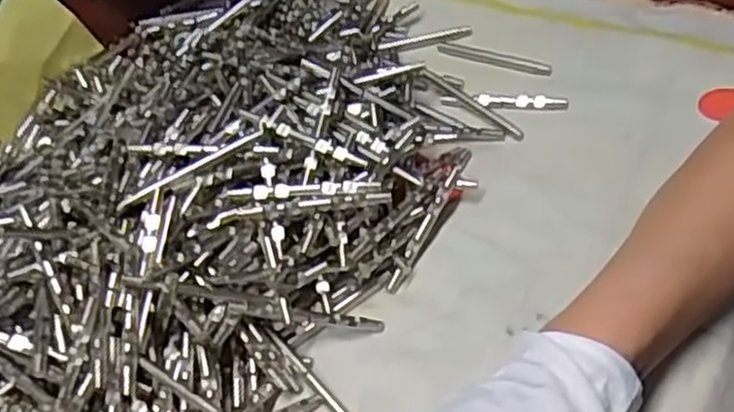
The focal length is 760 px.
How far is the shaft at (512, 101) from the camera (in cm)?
41.3
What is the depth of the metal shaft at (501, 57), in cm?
43.1
